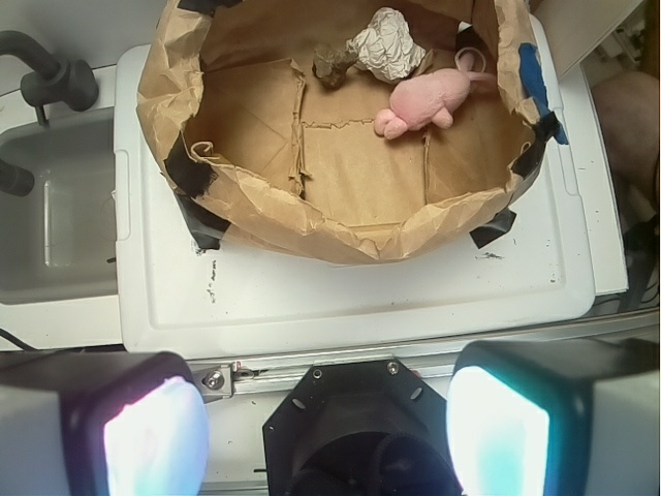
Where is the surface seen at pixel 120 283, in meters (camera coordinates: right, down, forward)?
(-0.167, 0.026, 0.290)

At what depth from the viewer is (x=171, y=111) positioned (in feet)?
0.605

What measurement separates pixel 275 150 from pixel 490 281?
20.9 centimetres

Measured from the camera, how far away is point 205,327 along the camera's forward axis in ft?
0.927

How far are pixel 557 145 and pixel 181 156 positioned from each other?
307mm

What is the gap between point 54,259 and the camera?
0.309 metres

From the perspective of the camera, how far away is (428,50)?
0.290 metres

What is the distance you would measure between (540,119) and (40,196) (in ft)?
1.351

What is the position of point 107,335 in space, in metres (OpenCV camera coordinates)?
(-0.182, 0.072, 0.294)

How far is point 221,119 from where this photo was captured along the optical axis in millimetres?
295

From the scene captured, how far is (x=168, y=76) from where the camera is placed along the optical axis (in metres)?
0.196

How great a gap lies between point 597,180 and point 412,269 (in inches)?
7.35

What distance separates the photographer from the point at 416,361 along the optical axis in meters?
0.272

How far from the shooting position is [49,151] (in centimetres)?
31.9

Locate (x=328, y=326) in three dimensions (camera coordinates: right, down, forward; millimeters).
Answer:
(12, 59, 278)

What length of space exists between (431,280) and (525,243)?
0.086m

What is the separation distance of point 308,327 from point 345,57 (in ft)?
0.722

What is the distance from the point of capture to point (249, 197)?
0.545 feet
